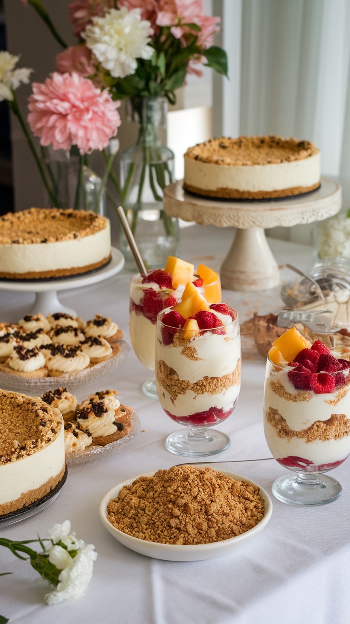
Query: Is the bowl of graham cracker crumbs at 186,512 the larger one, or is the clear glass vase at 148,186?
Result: the clear glass vase
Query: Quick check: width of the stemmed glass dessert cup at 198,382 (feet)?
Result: 0.3 feet
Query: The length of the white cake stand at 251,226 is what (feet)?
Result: 0.9 feet
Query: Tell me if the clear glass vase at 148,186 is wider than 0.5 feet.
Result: no
